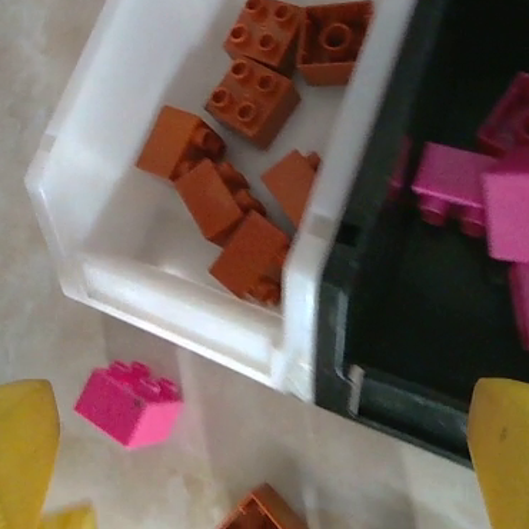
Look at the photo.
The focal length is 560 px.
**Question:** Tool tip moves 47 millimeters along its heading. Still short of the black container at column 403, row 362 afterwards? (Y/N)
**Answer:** Y

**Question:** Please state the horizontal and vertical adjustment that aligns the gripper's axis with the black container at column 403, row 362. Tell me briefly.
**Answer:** It's 57 millimeters right and 84 millimeters down.

